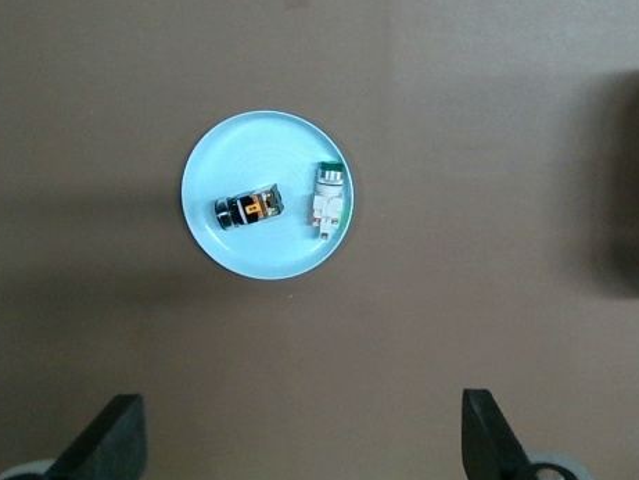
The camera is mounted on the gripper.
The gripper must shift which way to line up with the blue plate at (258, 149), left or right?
Left, no doubt.
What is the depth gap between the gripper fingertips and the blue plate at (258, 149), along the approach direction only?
The blue plate at (258, 149) is 42.8 centimetres ahead.
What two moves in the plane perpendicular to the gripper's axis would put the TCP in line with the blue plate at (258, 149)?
Go 8.0 centimetres to the left and 8.0 centimetres up.
